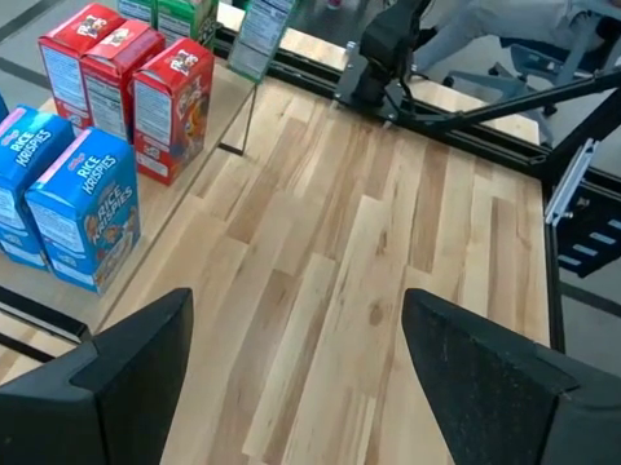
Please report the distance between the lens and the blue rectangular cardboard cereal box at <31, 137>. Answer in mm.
288 millimeters
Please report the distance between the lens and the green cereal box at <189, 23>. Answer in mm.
430 millimeters
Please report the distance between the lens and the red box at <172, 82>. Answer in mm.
345 millimeters
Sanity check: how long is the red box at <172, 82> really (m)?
0.135 meters
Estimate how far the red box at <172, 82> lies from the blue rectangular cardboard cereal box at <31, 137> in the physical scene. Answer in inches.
4.7 inches
